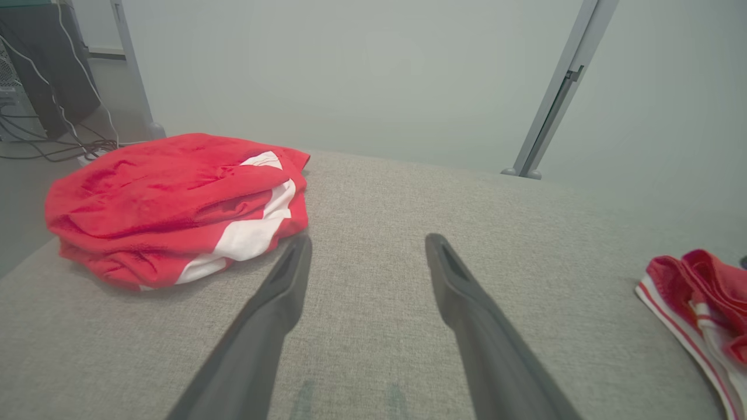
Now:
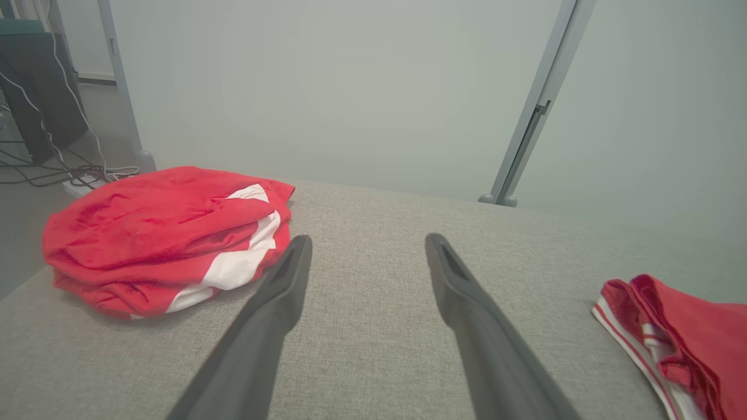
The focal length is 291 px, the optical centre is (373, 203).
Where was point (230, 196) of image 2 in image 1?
[242, 163]
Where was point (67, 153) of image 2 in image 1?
[81, 128]
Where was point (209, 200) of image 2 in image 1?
[220, 168]
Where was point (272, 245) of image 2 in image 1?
[287, 214]
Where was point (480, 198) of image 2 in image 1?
[502, 172]
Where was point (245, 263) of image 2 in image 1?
[260, 233]
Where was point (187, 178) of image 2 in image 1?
[197, 145]
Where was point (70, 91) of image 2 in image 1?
[79, 63]
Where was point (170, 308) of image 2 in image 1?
[180, 279]
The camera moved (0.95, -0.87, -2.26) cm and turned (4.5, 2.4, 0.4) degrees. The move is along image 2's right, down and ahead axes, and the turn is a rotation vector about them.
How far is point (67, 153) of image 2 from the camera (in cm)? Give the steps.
In image 1: (81, 128)
Lens distortion: too large to triangulate
Depth by eye ≈ 108.2 cm
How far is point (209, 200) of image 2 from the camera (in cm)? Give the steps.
In image 1: (220, 168)
Lens distortion: small
With the camera's turn undone = (220, 168) rotated by (-4.5, -2.4, -0.4) degrees = (205, 192)
Parallax in y = 192 − 200 = -8 px, too small to triangulate
Depth by eye ≈ 31.0 cm
